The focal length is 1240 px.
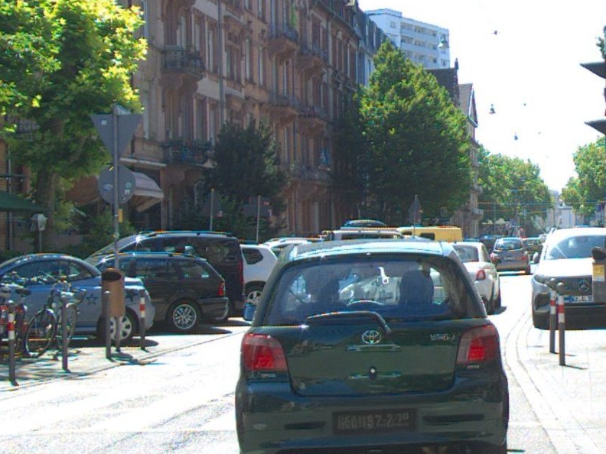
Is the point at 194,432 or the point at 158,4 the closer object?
the point at 194,432

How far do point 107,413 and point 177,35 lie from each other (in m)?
46.6

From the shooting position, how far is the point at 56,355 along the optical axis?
19397 millimetres

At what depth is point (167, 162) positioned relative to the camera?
53373 millimetres

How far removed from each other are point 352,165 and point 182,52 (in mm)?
22578

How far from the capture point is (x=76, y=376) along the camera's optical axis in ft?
54.8

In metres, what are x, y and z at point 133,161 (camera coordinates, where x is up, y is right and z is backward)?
(2.48, -6.62, -50.46)

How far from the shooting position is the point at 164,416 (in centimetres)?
1172

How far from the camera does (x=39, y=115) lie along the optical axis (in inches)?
1280

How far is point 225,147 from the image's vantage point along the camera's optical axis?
5271 cm

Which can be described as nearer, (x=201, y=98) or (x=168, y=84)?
(x=168, y=84)

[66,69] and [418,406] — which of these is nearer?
[418,406]

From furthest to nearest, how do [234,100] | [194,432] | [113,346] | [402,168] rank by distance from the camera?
1. [402,168]
2. [234,100]
3. [113,346]
4. [194,432]

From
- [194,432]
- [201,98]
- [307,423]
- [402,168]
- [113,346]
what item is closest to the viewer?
[307,423]

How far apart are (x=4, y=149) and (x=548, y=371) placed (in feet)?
73.3

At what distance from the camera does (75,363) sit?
1824 centimetres

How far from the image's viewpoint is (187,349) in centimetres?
2070

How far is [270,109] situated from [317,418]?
2524 inches

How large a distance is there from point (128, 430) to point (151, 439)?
2.11ft

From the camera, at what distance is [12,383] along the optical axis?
16.0 m

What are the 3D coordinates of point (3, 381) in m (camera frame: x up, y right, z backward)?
(-1.84, -3.69, -16.11)

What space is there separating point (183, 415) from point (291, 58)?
64.4 meters

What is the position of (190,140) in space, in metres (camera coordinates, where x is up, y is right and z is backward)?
(3.90, -5.17, -59.45)
